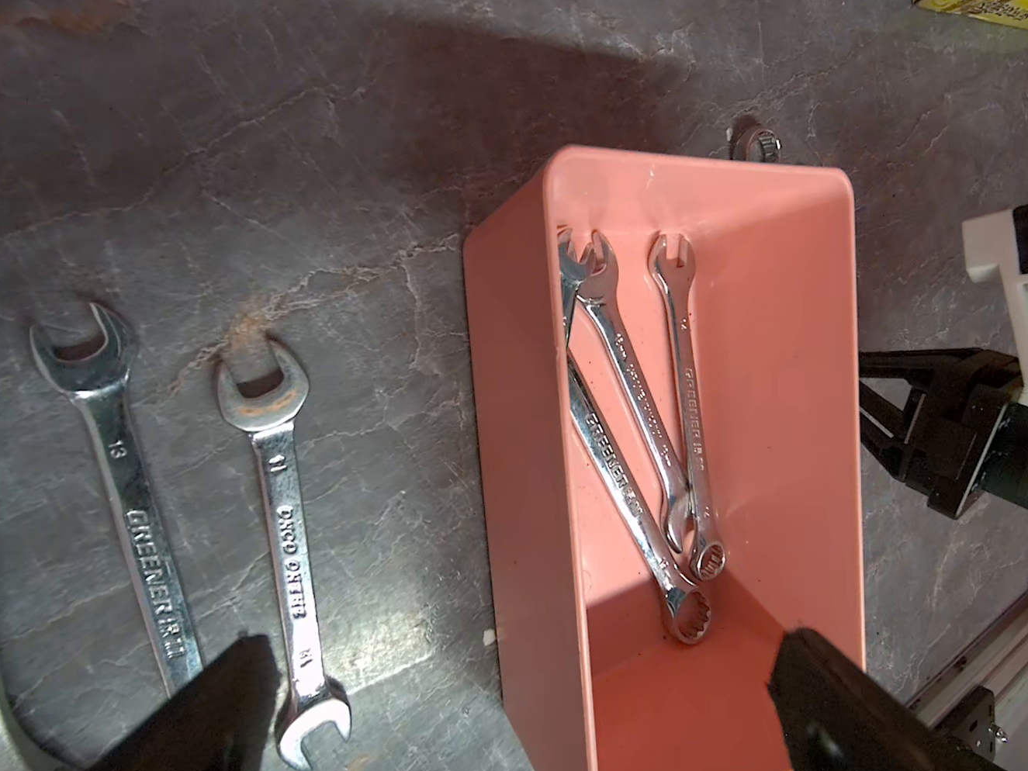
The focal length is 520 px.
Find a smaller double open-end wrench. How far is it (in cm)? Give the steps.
Position in the image: (286, 530)
Opposite edges: (259, 374), (321, 727)
Size in pixels = √((321 - 259)² + (727 - 374)²) = 358 px
True size ≈ 12.8 cm
Distance = focal length × true size / size in pixels = 520 × 12.8 / 358 = 18.6 cm
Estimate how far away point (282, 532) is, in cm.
19.0
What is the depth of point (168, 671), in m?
0.18
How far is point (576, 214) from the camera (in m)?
0.22
